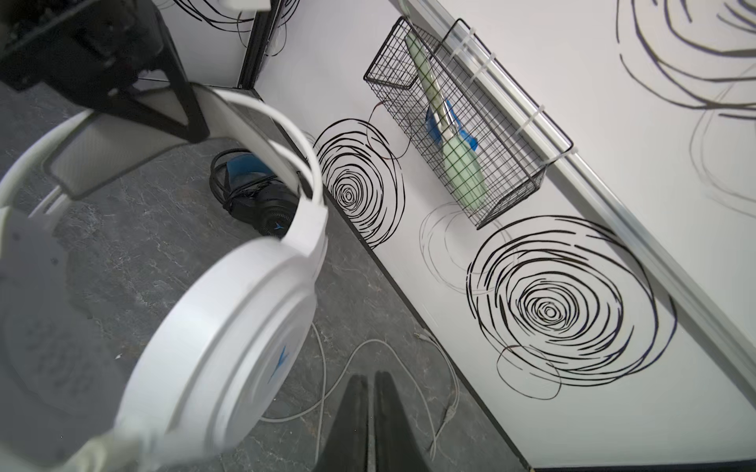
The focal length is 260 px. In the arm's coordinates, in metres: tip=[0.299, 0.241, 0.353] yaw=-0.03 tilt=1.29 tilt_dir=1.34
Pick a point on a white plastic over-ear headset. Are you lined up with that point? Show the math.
White plastic over-ear headset: at (221, 351)
Going straight down, the gripper lands at: (197, 466)
Error right in the image ~ -0.046 m (measured parallel to the ground, though from here the point appears right of the landing spot)
Error up in the image ~ 0.009 m
Image right, in the arm's axes = (cos(yaw), sin(yaw)) = (cos(-0.03), sin(-0.03)) = (1.000, -0.030)
Image up, in the arm's axes = (-sin(yaw), cos(yaw)) = (0.030, 1.000)
Move = error right * image right + error up * image up = -0.046 * (1.000, -0.030) + 0.009 * (0.030, 1.000) = (-0.046, 0.010) m
Target = tip + move = (0.299, 0.241) + (-0.046, 0.010) = (0.253, 0.251) m
Length of the move = sqrt((-0.046)**2 + 0.010**2) = 0.047 m
Lined up (within 0.02 m)? 0.047 >= 0.02, so no
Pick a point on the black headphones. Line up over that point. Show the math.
Black headphones: at (261, 202)
Going straight down, the gripper lands at: (197, 466)
Error right in the image ~ -0.043 m (measured parallel to the ground, though from here the point appears right of the landing spot)
Error up in the image ~ 0.323 m
Image right, in the arm's axes = (cos(yaw), sin(yaw)) = (cos(-0.03), sin(-0.03)) = (1.000, -0.030)
Image up, in the arm's axes = (-sin(yaw), cos(yaw)) = (0.030, 1.000)
Move = error right * image right + error up * image up = -0.043 * (1.000, -0.030) + 0.323 * (0.030, 1.000) = (-0.033, 0.324) m
Target = tip + move = (0.299, 0.241) + (-0.033, 0.324) = (0.266, 0.565) m
Length of the move = sqrt((-0.033)**2 + 0.324**2) = 0.326 m
Lined up to begin with (within 0.02 m)? 0.326 >= 0.02, so no
